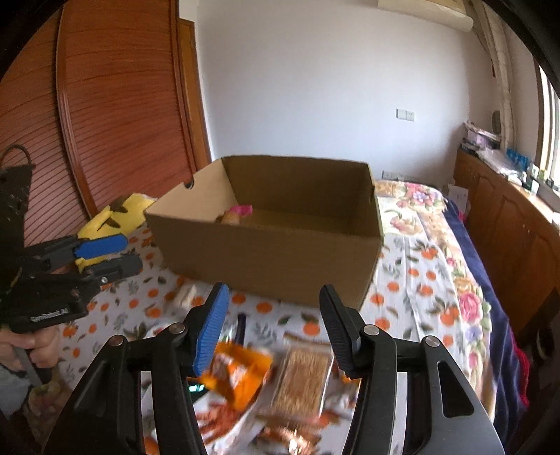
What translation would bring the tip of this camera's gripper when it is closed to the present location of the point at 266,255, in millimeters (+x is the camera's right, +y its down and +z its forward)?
(-9, -12, 99)

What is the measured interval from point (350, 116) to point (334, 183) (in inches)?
63.27

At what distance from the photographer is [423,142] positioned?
1475 mm

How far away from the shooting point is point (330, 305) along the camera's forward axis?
0.307 ft

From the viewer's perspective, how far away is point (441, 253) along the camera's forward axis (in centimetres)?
31.1

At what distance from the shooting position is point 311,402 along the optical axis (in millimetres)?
152

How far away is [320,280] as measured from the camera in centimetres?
22.9

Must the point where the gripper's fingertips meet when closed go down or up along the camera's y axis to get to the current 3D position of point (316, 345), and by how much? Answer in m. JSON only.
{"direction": "down", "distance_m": 0.084}

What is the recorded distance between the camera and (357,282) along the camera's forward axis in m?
0.214

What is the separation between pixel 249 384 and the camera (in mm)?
166

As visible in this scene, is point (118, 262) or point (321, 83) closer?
point (118, 262)

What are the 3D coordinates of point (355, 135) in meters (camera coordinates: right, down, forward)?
(0.727, -0.853, 1.686)

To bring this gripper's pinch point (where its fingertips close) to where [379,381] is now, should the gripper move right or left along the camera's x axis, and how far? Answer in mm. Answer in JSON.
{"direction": "right", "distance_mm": 31}

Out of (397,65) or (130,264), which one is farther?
(397,65)

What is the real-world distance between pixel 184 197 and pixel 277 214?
0.200 m

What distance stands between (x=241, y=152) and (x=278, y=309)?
2105 millimetres

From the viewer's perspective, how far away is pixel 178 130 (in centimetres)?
101.4

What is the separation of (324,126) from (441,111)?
1.132m

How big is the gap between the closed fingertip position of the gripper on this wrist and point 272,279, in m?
0.125

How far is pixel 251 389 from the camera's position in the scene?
0.531 feet

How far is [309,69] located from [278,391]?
79.76 inches

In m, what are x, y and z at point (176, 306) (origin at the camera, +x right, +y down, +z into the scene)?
(-0.135, 0.103, 0.265)

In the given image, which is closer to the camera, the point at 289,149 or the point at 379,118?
the point at 379,118

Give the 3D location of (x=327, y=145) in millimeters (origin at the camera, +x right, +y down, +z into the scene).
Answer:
(489, -789, 1824)

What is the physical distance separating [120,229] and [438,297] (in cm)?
82.9

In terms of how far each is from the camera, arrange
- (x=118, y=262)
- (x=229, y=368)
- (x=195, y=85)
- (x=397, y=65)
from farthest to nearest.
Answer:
(x=195, y=85) > (x=397, y=65) > (x=229, y=368) > (x=118, y=262)

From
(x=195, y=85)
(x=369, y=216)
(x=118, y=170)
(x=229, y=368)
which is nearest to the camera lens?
(x=229, y=368)
